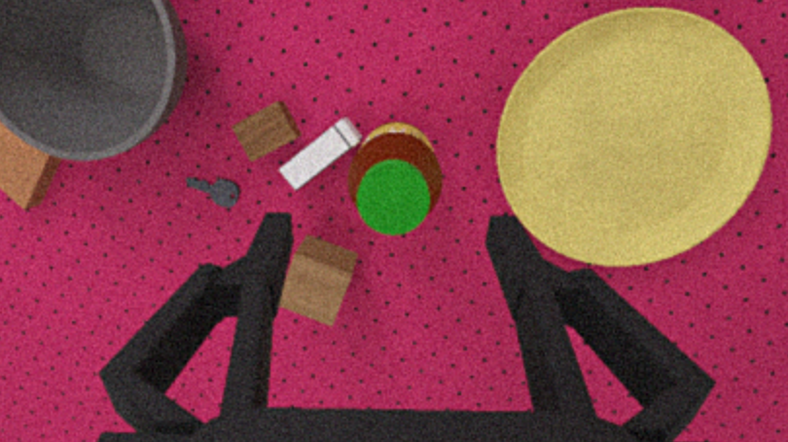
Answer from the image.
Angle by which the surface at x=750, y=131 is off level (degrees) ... 26
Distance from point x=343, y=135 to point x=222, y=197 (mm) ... 102
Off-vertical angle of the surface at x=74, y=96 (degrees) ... 34
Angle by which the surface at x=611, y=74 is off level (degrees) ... 0
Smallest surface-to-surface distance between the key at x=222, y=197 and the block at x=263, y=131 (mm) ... 25
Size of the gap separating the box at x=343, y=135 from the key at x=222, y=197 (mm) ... 40
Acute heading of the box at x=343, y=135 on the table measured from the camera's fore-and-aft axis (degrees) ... 49
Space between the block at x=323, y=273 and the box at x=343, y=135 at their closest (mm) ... 37
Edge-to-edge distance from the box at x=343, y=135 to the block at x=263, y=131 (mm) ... 9
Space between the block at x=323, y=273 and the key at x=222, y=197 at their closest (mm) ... 55
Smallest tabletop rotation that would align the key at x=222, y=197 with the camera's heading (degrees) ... 74
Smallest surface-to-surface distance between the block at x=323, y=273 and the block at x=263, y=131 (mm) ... 63
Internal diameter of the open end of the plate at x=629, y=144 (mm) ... 155
